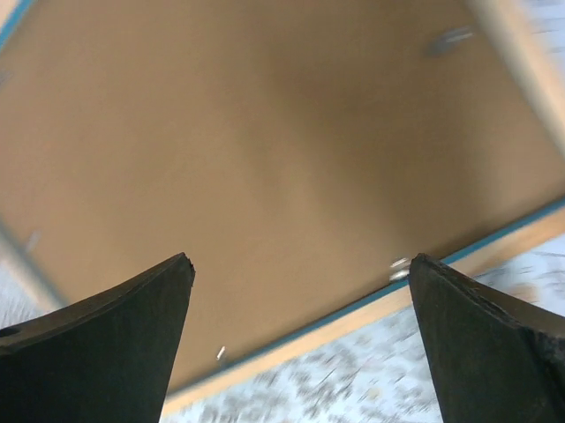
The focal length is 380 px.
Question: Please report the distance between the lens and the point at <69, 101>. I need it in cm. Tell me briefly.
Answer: It's roughly 30.4 centimetres from the lens.

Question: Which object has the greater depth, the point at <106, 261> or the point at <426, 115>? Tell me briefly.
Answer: The point at <106, 261> is deeper.

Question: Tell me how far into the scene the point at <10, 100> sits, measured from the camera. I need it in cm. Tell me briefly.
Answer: Close to 32.0 centimetres.

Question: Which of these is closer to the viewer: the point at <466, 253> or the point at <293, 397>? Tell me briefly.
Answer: Should be the point at <466, 253>.

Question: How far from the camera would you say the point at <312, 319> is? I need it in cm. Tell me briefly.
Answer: Roughly 30.5 centimetres from the viewpoint.

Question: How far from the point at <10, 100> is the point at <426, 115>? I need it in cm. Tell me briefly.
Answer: I'd say 32.4 centimetres.

